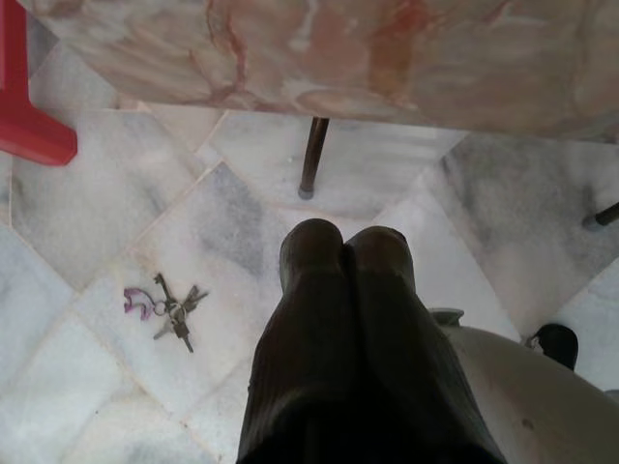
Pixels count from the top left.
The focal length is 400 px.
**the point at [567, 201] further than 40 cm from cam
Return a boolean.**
True

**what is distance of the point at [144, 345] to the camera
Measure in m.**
Around 0.660 m

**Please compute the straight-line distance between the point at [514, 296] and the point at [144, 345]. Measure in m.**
Around 0.621 m

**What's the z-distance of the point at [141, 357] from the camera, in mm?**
Around 660 mm

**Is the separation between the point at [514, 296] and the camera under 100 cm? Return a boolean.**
True

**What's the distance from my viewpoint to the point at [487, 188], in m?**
Around 0.632 m

